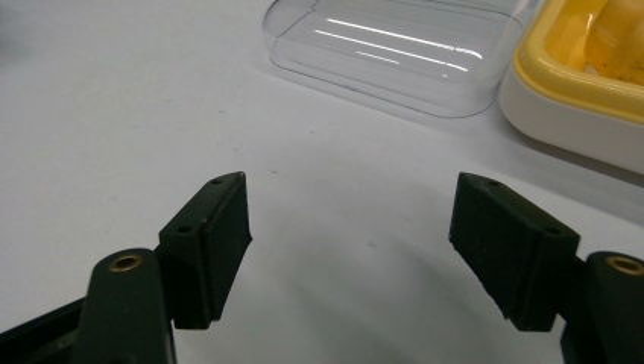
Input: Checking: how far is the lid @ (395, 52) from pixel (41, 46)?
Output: about 10.1 in
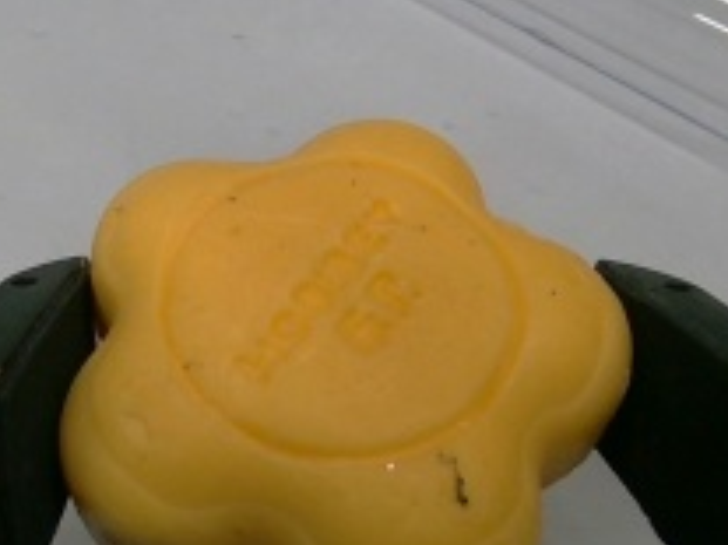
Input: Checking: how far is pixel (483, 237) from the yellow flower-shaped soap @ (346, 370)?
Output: about 0.8 in
